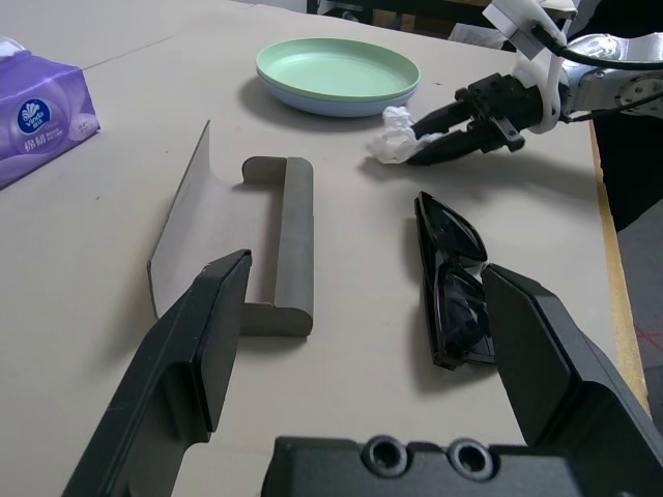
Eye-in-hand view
How much farther from the viewer is the surface at column 377, row 244 than the surface at column 168, row 288? I need it in cm. Roughly is fine.
6cm
What's the straight distance from the surface at column 168, row 288 over to the surface at column 377, row 244? I need it in cm. Roughly is fine.
15cm
Order the surface at column 205, row 387 and the surface at column 70, row 223 by distance to the camera: which is closest?
the surface at column 205, row 387
Estimate the distance from the camera to the surface at column 262, row 235. I need it in cm. Roughly is fine.
30cm
In this picture, how far from the camera is the surface at column 335, row 263? I need it in cm. Roughly is fine.
29cm
What's the camera depth reading for the surface at column 477, row 303? I need it in cm. Roughly is fine.
25cm
What's the straight distance from the surface at column 335, row 263 over to the surface at column 70, row 223? I need it in cm. Roughly is fine.
20cm
